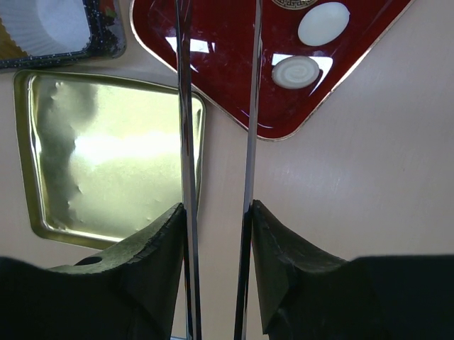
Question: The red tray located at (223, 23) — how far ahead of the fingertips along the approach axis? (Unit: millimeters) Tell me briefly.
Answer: Estimated 159 mm.

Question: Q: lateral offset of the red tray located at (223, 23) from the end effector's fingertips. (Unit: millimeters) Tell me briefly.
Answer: 2 mm to the right, roughly.

